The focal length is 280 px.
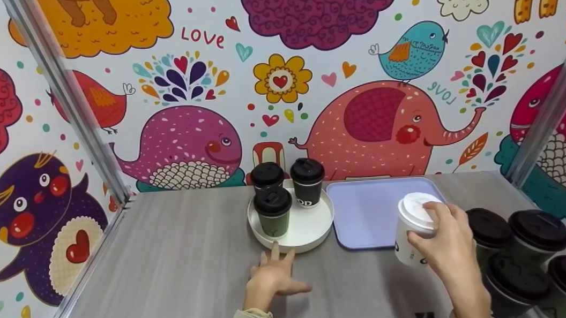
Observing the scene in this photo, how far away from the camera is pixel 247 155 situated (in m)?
0.812

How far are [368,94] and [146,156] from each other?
0.648m

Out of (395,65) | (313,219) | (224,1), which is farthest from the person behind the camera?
(313,219)

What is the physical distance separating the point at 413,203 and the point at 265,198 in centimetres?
29.6

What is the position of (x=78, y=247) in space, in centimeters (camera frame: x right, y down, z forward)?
(-53.2, 23.0, 71.5)

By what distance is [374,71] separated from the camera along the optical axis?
26.41 inches

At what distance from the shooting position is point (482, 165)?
85.6 cm

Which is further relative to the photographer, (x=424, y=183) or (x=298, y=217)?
(x=424, y=183)

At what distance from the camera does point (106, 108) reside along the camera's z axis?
0.708 meters

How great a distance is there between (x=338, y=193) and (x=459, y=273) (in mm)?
423

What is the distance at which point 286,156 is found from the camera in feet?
2.696

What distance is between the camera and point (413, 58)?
65.5 centimetres

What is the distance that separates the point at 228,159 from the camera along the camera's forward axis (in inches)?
32.33

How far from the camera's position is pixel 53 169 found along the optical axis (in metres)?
0.644

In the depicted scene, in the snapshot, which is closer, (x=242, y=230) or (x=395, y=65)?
(x=395, y=65)

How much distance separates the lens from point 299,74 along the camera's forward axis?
2.210ft

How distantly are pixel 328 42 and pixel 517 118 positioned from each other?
21.94 inches

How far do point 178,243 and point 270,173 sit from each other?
297 mm

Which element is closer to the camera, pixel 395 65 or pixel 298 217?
pixel 395 65

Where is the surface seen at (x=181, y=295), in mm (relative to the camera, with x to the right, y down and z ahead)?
(-219, 293, 607)

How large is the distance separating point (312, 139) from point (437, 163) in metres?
0.387

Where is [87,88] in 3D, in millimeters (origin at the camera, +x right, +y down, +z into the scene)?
(-495, -178, 675)

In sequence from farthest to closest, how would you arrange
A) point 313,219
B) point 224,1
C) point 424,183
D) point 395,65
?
point 424,183 → point 313,219 → point 395,65 → point 224,1
